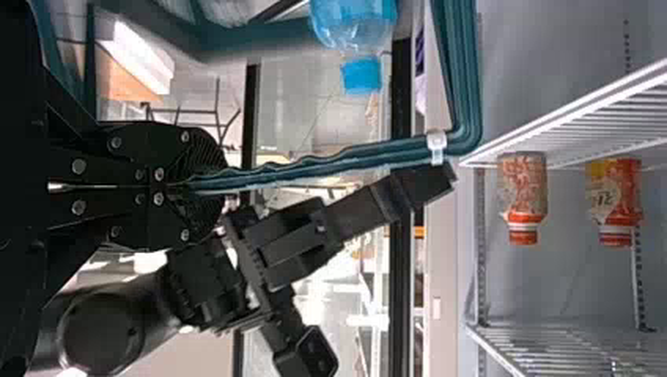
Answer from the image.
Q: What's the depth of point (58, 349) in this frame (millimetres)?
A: 260 millimetres
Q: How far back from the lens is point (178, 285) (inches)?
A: 12.0 inches
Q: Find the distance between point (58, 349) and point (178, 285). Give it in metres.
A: 0.093 metres
